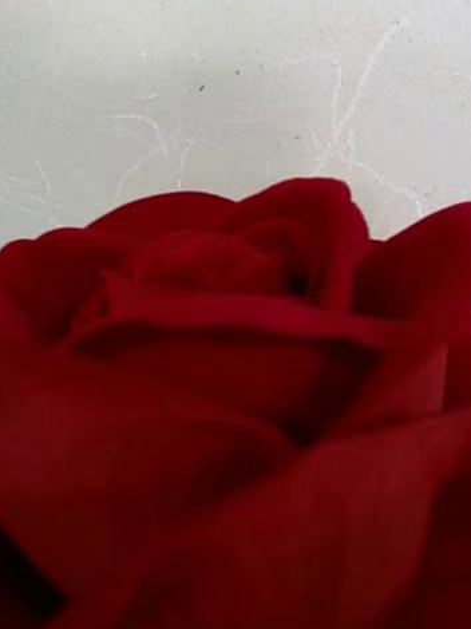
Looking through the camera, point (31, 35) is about 10 cm away.
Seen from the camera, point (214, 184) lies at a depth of 10 cm.
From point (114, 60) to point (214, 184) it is 3 cm.
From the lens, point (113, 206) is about 10 cm away.
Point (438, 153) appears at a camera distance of 9 cm.
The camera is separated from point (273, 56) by 9 cm.
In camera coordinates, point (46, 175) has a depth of 10 cm.
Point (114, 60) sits 10 cm from the camera.
